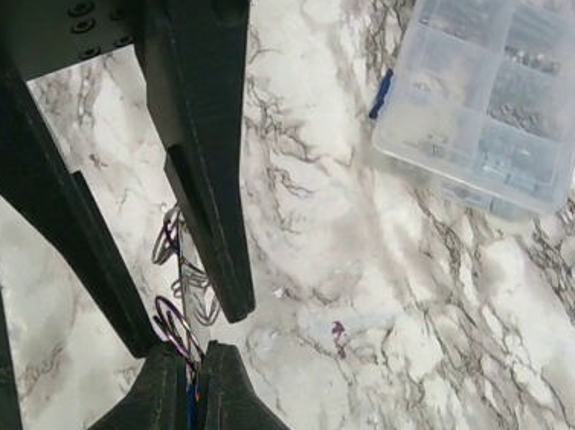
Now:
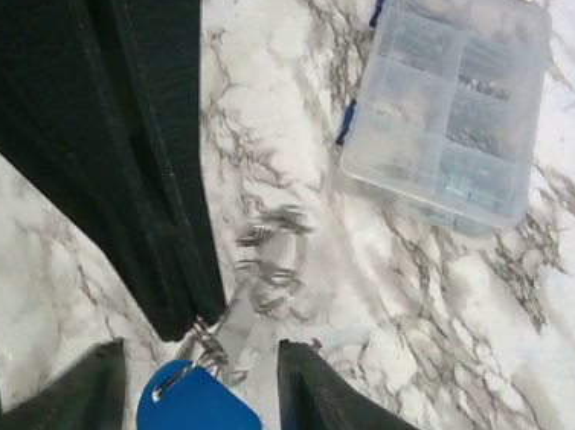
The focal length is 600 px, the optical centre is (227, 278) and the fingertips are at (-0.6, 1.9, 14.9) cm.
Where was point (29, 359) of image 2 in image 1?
[44, 331]
